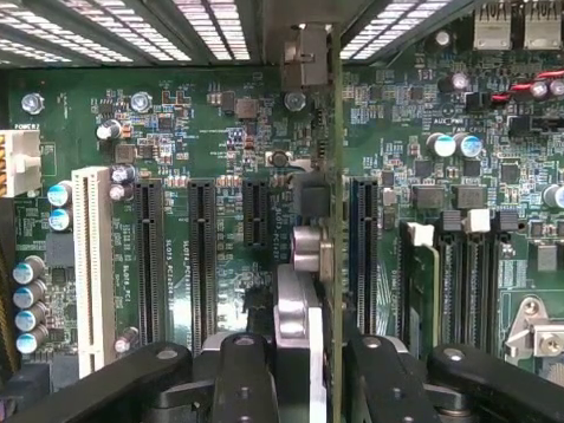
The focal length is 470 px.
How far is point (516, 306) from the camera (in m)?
0.18
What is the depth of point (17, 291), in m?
0.17
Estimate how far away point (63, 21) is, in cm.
10.2
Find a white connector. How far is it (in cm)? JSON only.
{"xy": [20, 143], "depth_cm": 16.4}
